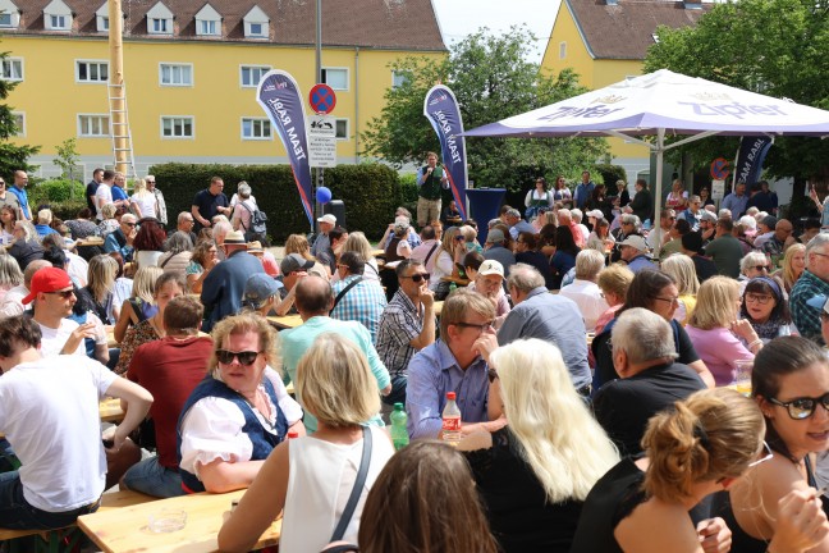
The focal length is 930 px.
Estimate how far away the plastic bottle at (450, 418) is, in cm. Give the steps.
Opposite edges: (451, 391), (451, 444)
True span ≈ 25.6 cm
Span in the image = 444 - 391 = 53 px
Distance from the camera = focal length * true span / span in the image = 930 * 25.6 / 53 = 449.2 cm
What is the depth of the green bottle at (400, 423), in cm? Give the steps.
Opposite edges: (396, 403), (400, 449)
True span ≈ 23.3 cm
Span in the image = sqrt((400 - 396)^2 + (449 - 403)^2) = 46 px
Distance from the camera = focal length * true span / span in the image = 930 * 23.3 / 46 = 471.1 cm
